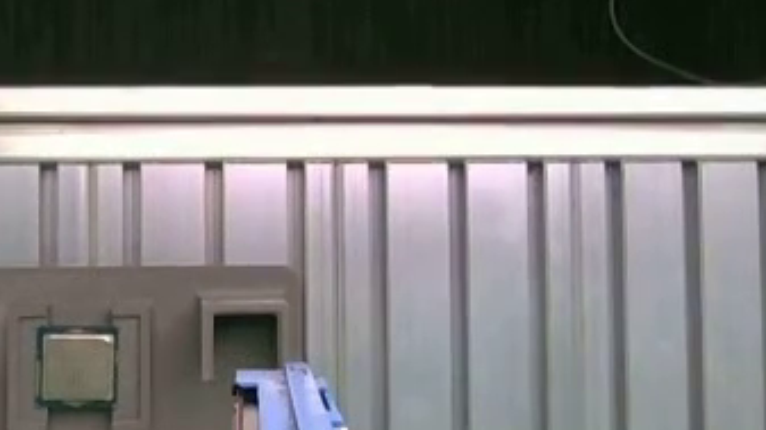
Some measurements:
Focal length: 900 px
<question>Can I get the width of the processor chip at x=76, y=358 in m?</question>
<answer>0.03</answer>
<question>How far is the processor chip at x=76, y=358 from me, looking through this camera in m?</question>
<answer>0.41</answer>
